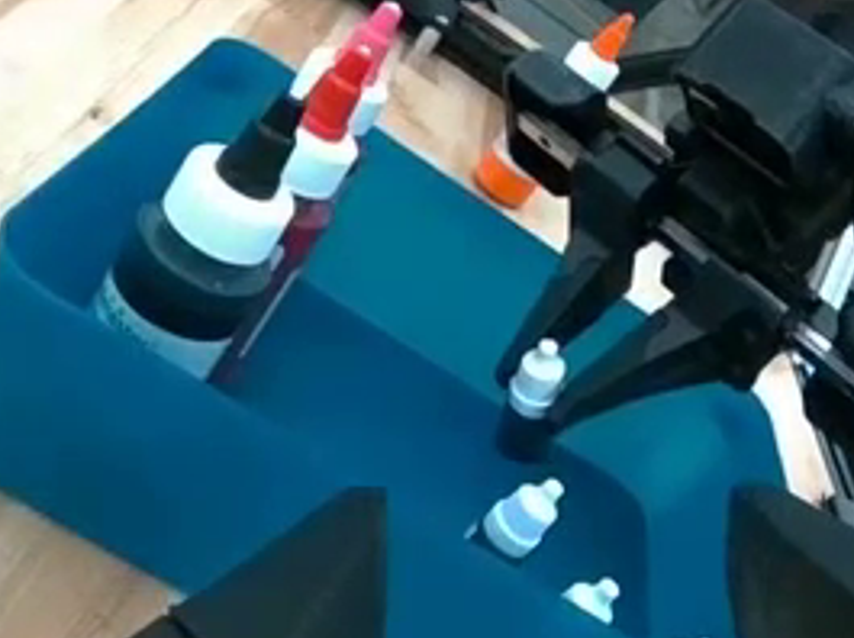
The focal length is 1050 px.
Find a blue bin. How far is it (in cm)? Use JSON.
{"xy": [175, 468], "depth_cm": 24.8}
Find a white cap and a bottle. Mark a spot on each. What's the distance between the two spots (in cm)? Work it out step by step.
White cap: pixel (230, 227), depth ≈ 23.6 cm
Bottle: pixel (188, 281), depth ≈ 24.0 cm
Offset in the image plane ≈ 1.6 cm
Depth offset = 24.0 − 23.6 = 0.4 cm
Distance = √(offset in the image plane² + depth offset²) = √(1.6² + 0.4²) = 1.6 cm
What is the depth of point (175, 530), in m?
0.260
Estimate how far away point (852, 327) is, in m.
0.327
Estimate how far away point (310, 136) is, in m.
0.276
